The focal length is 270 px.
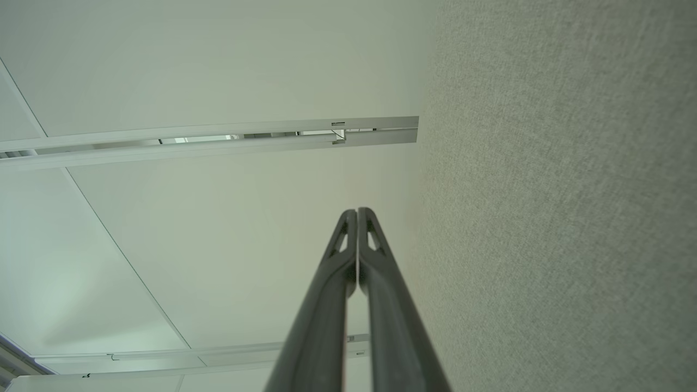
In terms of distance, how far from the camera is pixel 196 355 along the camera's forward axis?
121.7 centimetres

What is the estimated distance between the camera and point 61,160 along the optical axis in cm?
69.6

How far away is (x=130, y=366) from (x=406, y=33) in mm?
1727

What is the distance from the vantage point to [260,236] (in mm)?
902

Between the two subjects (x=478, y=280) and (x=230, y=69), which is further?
(x=230, y=69)

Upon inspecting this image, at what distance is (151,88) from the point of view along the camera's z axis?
2.106 feet

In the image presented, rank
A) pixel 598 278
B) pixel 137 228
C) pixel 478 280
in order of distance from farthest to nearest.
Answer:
pixel 137 228 → pixel 478 280 → pixel 598 278

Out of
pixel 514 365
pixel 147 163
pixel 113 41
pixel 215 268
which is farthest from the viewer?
pixel 215 268

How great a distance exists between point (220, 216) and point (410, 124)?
0.641 metres

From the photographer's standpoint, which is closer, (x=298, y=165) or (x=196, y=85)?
(x=196, y=85)

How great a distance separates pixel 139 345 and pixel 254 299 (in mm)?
616

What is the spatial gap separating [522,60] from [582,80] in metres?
0.051

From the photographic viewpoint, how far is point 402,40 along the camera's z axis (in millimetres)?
617

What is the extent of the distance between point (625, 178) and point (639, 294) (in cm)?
5.3

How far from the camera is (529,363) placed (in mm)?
185

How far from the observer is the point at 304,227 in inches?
35.19

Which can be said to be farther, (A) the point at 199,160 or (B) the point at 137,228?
(B) the point at 137,228

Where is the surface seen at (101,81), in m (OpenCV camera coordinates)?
(-0.598, -0.273, 0.625)

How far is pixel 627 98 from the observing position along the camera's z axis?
4.51 inches

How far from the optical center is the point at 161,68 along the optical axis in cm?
62.0

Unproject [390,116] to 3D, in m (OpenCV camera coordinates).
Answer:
(0.111, -0.208, 0.714)

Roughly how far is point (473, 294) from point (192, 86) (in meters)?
0.729

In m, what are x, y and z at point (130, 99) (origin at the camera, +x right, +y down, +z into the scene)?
(-0.540, -0.236, 0.651)
